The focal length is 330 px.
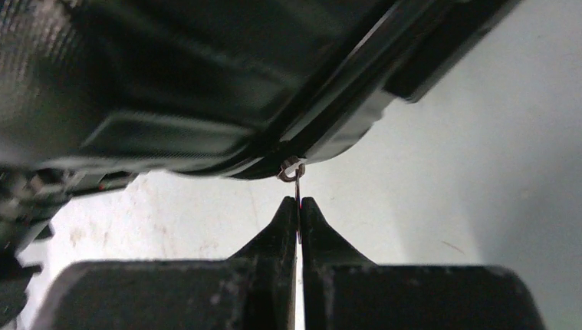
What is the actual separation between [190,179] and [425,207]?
0.214m

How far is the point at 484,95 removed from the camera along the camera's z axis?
19.7 centimetres

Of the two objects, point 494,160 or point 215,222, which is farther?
point 215,222

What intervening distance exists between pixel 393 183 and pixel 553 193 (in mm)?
90

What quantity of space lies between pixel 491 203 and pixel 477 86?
0.238 feet

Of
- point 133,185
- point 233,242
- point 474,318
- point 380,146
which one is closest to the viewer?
point 474,318

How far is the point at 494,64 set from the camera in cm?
19.3

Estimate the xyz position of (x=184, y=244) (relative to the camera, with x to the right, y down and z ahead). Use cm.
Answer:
(-10.5, 7.8, 32.5)

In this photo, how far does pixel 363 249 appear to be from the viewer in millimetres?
238

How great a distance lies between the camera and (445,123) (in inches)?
8.19

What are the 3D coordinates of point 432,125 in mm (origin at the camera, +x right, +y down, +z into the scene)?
(92, -26, 212)

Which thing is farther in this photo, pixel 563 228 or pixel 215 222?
pixel 215 222

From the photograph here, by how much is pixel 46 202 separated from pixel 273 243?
23.8 cm

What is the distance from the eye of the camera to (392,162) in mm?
226

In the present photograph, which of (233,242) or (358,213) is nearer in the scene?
(358,213)

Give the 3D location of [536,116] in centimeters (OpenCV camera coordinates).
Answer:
(14.1, -2.8, 18.3)

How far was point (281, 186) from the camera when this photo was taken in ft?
0.888

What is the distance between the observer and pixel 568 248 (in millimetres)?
177

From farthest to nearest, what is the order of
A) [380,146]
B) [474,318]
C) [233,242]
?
[233,242] → [380,146] → [474,318]

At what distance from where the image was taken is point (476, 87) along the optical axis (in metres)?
0.199

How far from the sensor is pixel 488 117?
0.196 m

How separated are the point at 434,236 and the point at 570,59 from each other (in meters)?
0.127

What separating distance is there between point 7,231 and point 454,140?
1.078ft
